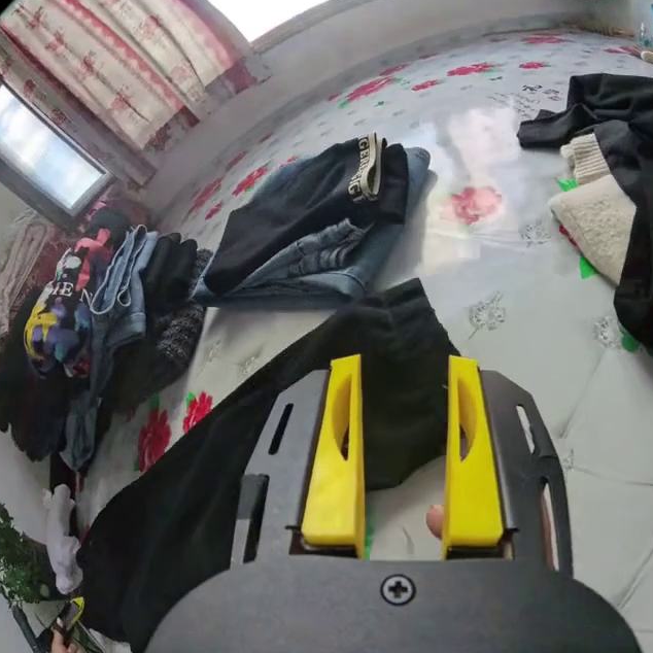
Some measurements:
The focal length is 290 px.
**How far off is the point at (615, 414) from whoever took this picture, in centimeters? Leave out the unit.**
13

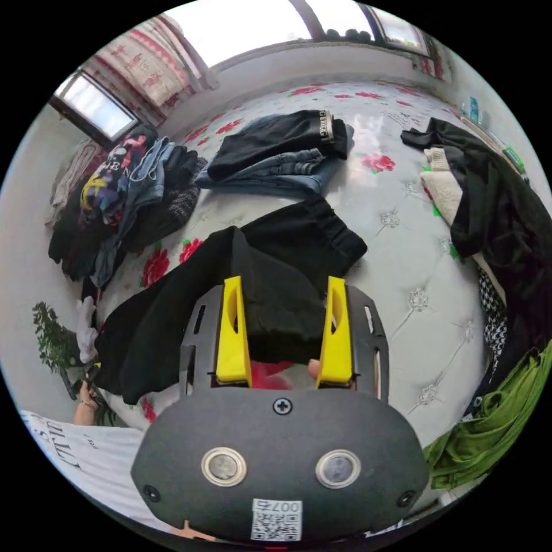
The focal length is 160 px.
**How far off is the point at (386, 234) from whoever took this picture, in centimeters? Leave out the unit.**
22

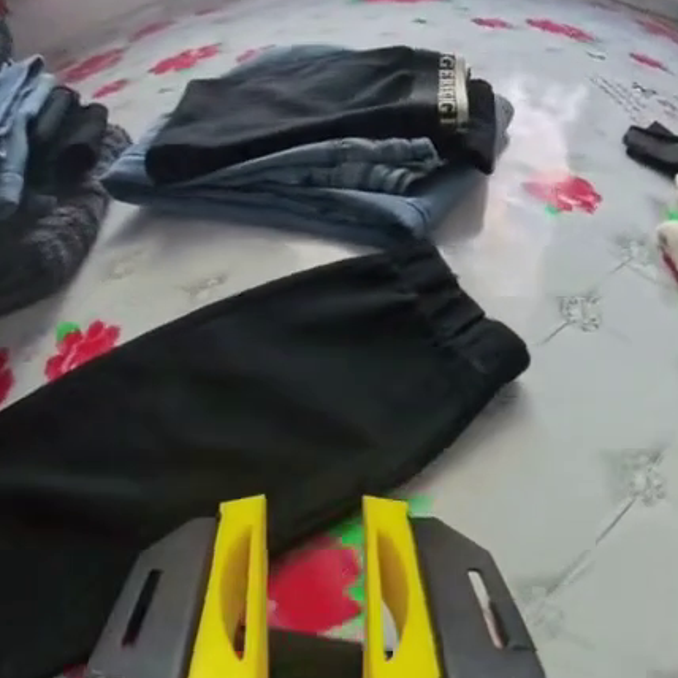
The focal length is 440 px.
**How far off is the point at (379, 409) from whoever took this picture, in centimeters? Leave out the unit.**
27

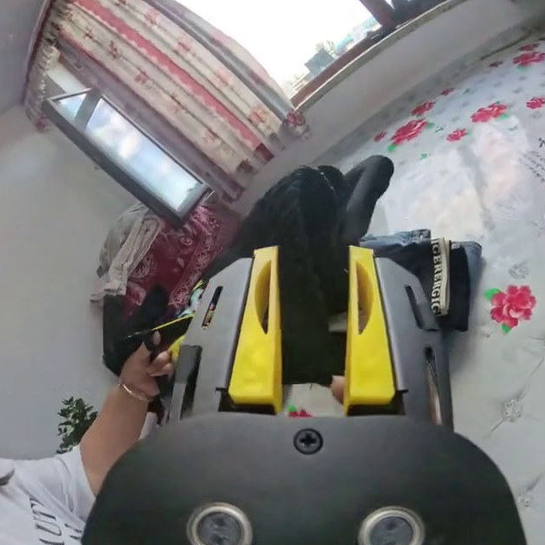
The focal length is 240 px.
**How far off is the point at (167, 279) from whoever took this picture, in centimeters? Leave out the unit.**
130

